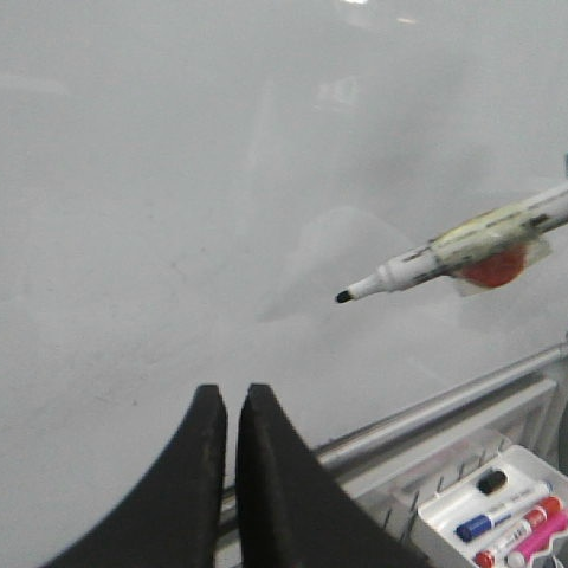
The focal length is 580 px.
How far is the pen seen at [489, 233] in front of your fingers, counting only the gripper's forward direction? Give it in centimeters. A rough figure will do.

I'd say 12 centimeters.

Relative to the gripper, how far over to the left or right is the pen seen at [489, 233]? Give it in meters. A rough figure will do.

Maybe 0.10 meters to the right.

